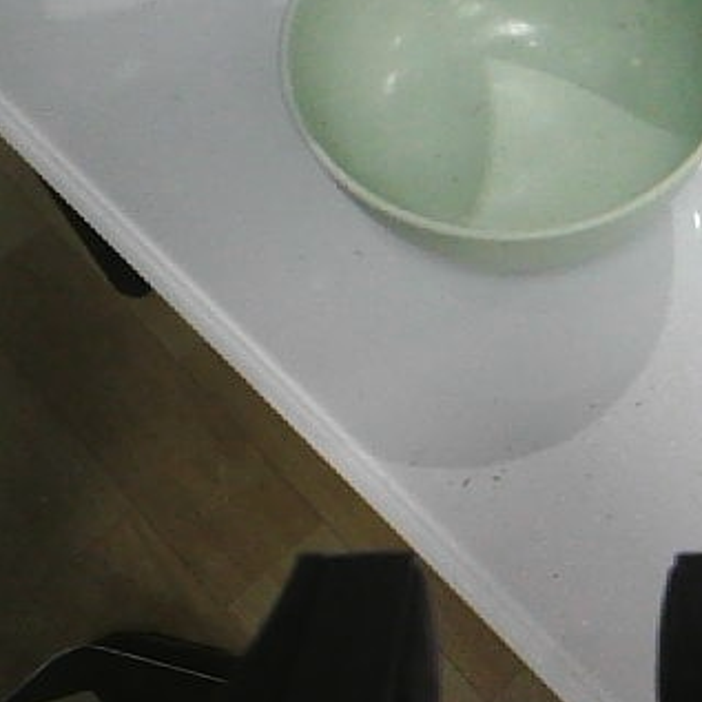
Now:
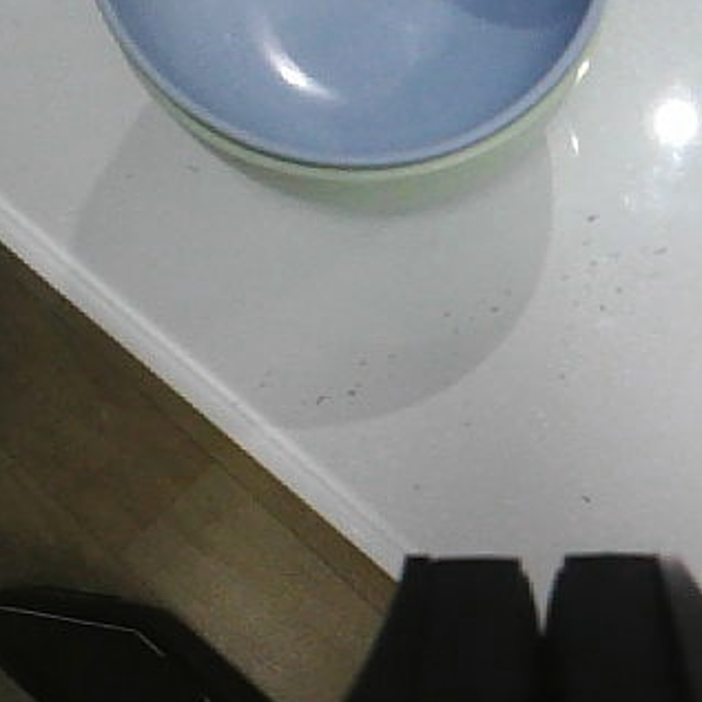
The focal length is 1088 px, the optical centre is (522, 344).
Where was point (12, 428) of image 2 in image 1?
[135, 477]
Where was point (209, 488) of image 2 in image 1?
[314, 547]
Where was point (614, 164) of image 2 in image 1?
out of view
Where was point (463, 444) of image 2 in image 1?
[583, 508]
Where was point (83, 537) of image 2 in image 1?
[192, 586]
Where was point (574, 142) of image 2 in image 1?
[697, 220]
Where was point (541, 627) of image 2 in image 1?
on the gripper
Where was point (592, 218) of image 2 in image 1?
out of view
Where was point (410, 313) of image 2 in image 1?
[537, 378]
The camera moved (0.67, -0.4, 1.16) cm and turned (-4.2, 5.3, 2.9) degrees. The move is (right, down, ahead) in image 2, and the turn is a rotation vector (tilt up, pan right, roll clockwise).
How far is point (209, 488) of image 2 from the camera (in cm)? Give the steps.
Same point in image 1: (314, 547)
Lens distortion: small
With the camera's turn undone = (314, 547) rotated by (4.2, -5.3, -2.9) degrees = (219, 482)
Parallax in x = 219 - 209 = 10 px
Pixels from centre = 219 - 522 = -303 px
Depth = (focal length * move right - pixels from centre * move ahead) / parallax = (1088 * 0.67 - (-303) * 1.16) / 10 = (728.96 - (-351.48)) / 10 = 1080.44 / 10 = 108.0 cm
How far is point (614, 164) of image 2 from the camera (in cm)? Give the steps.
Same point in image 1: out of view, so can't triangulate
Estimated depth ≈ 34.5 cm
